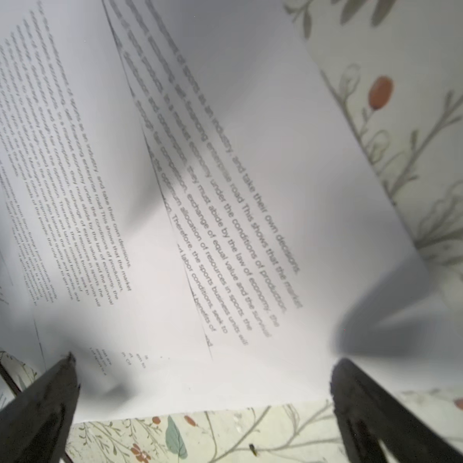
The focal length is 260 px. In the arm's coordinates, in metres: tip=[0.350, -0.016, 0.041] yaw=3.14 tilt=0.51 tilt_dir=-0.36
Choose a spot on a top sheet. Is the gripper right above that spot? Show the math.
Top sheet: at (209, 200)
Going straight down, the gripper lands at: (234, 324)
Error right in the image ≈ -0.012 m
Error up in the image ≈ 0.054 m
Image right, in the arm's axes = (cos(yaw), sin(yaw)) = (cos(3.14), sin(3.14)) = (-1.000, 0.002)
Image up, in the arm's axes = (-sin(yaw), cos(yaw)) = (-0.002, -1.000)
Move = error right * image right + error up * image up = -0.012 * (-1.000, 0.002) + 0.054 * (-0.002, -1.000) = (0.012, -0.054) m
New position = tip + move = (0.350, -0.016) + (0.012, -0.054) = (0.362, -0.070) m
Length of the move = sqrt(0.012^2 + (-0.054)^2) = 0.055 m
Lined up (within 0.02 m)? 0.055 >= 0.02, so no
